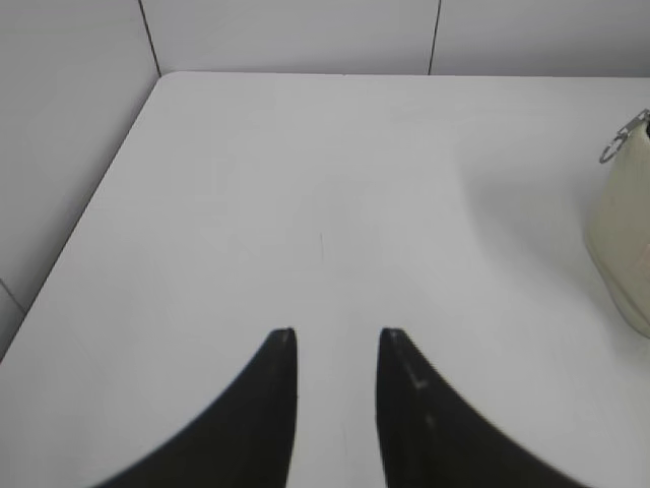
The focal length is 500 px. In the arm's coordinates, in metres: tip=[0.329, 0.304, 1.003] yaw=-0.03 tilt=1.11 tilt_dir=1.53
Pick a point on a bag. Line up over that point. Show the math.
Bag: at (623, 234)
Going straight down, the gripper lands: below the image
Error right in the image ≈ 0.237 m
Error up in the image ≈ 0.214 m
Image right, in the arm's axes = (cos(yaw), sin(yaw)) = (cos(-0.03), sin(-0.03)) = (1.000, -0.030)
Image up, in the arm's axes = (-sin(yaw), cos(yaw)) = (0.030, 1.000)
Move = error right × image right + error up × image up = 0.237 × (1.000, -0.030) + 0.214 × (0.030, 1.000) = (0.243, 0.207) m
Goal = tip + move = (0.329, 0.304) + (0.243, 0.207) = (0.572, 0.511) m
Length of the move = √(0.243² + 0.207²) = 0.319 m
Already lined up (within 0.02 m)? 0.319 ≥ 0.02, so no
